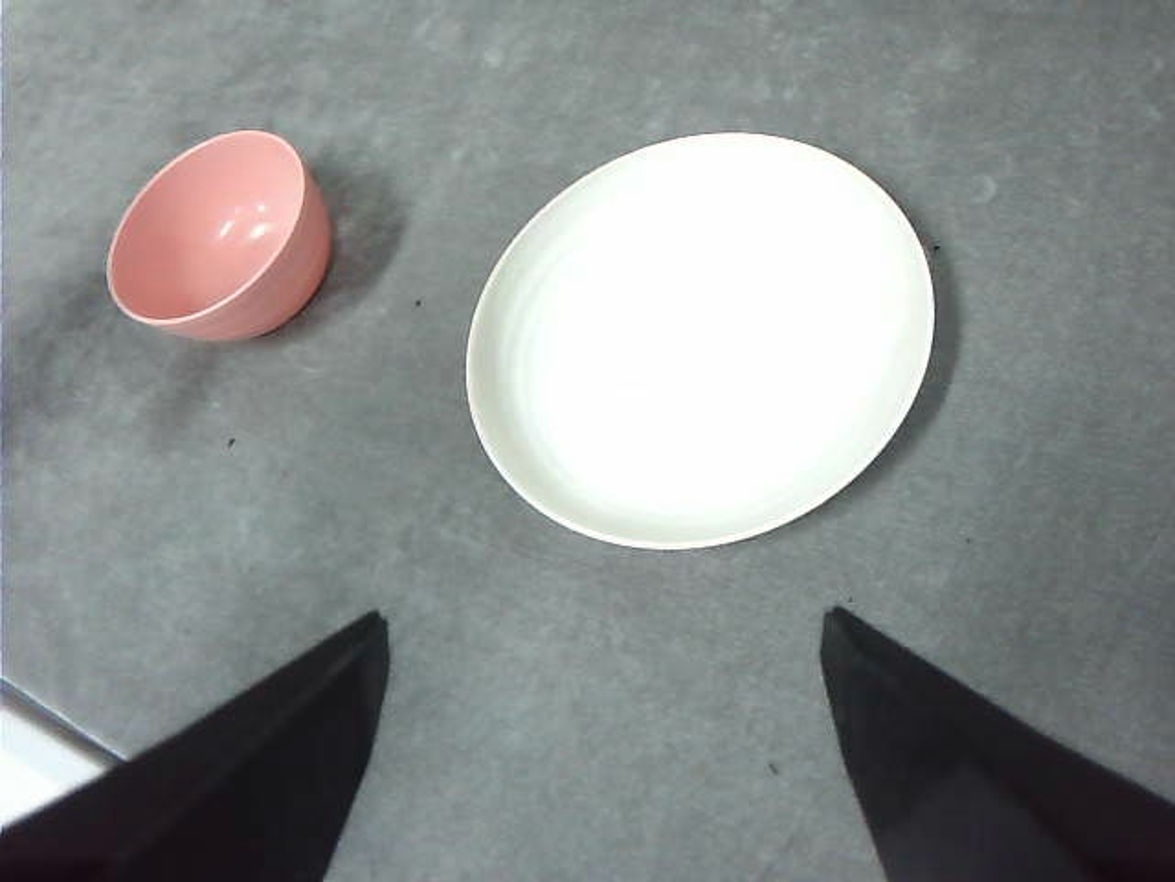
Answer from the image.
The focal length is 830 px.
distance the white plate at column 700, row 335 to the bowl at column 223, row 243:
293 millimetres
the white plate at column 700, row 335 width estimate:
201 millimetres
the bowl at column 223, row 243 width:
118 millimetres
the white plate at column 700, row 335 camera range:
373 millimetres
